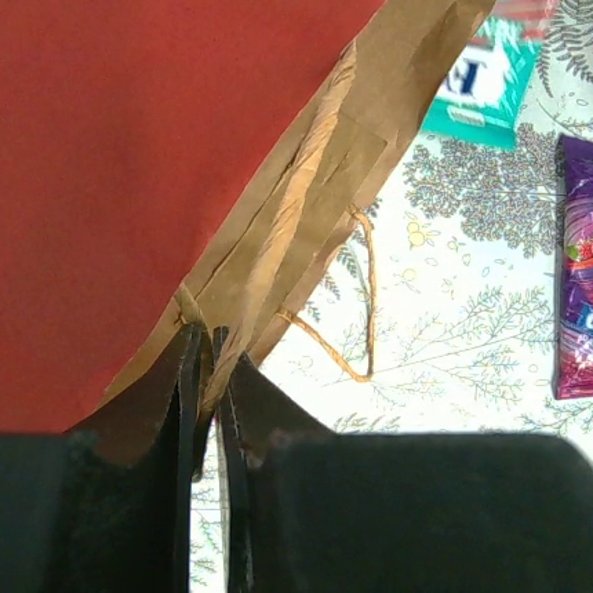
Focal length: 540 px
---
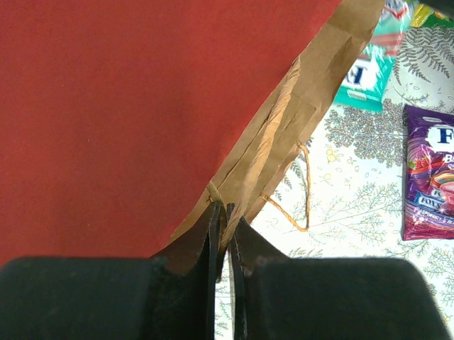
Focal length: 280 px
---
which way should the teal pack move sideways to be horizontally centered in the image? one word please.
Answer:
left
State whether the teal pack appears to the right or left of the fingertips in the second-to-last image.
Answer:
right
